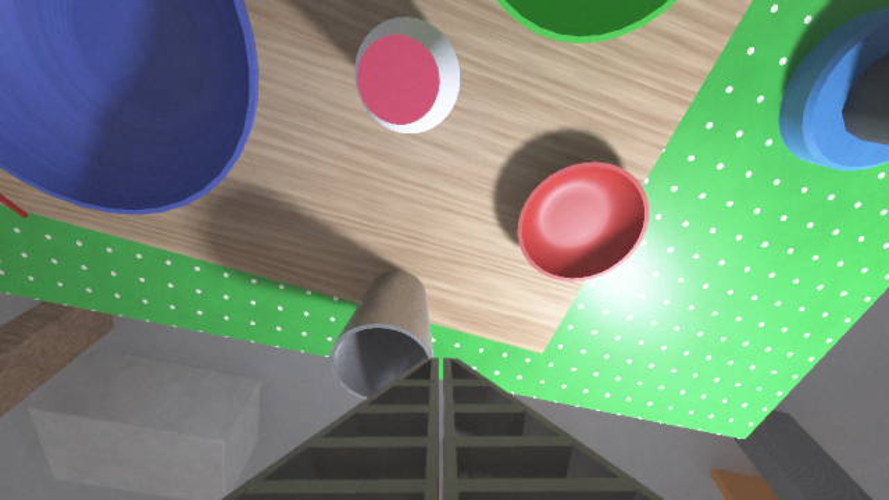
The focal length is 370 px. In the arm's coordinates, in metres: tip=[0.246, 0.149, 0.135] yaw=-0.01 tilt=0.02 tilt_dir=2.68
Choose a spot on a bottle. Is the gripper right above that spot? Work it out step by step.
Bottle: pixel (407, 75)
Spot straight below the gripper: (446, 169)
Error right in the image ~ -0.013 m
Error up in the image ~ 0.062 m
Image right, in the arm's axes = (cos(yaw), sin(yaw)) = (cos(-0.01), sin(-0.01)) = (1.000, -0.010)
Image up, in the arm's axes = (-sin(yaw), cos(yaw)) = (0.010, 1.000)
Move = error right * image right + error up * image up = -0.013 * (1.000, -0.010) + 0.062 * (0.010, 1.000) = (-0.012, 0.062) m
New position = tip + move = (0.246, 0.149) + (-0.012, 0.062) = (0.234, 0.211) m
Length of the move = sqrt((-0.012)**2 + 0.062**2) = 0.063 m
Lined up (within 0.02 m)? 0.063 >= 0.02, so no
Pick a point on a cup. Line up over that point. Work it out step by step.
Cup: pixel (382, 346)
Spot straight below the gripper: (446, 169)
Error right in the image ~ -0.048 m
Error up in the image ~ -0.126 m
Image right, in the arm's axes = (cos(yaw), sin(yaw)) = (cos(-0.01), sin(-0.01)) = (1.000, -0.010)
Image up, in the arm's axes = (-sin(yaw), cos(yaw)) = (0.010, 1.000)
Move = error right * image right + error up * image up = -0.048 * (1.000, -0.010) + (-0.126) * (0.010, 1.000) = (-0.049, -0.126) m
New position = tip + move = (0.246, 0.149) + (-0.049, -0.126) = (0.197, 0.023) m
Length of the move = sqrt((-0.049)**2 + (-0.126)**2) = 0.135 m
Lined up before moving (within 0.02 m)? 0.135 >= 0.02, so no
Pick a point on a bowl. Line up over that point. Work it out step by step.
Bowl: pixel (584, 221)
Spot straight below the gripper: (446, 169)
Error right in the image ~ 0.100 m
Error up in the image ~ -0.037 m
Image right, in the arm's axes = (cos(yaw), sin(yaw)) = (cos(-0.01), sin(-0.01)) = (1.000, -0.010)
Image up, in the arm's axes = (-sin(yaw), cos(yaw)) = (0.010, 1.000)
Move = error right * image right + error up * image up = 0.100 * (1.000, -0.010) + (-0.037) * (0.010, 1.000) = (0.100, -0.038) m
New position = tip + move = (0.246, 0.149) + (0.100, -0.038) = (0.346, 0.111) m
Length of the move = sqrt(0.100**2 + (-0.038)**2) = 0.107 m
Lined up before moving (within 0.02 m)? 0.107 >= 0.02, so no
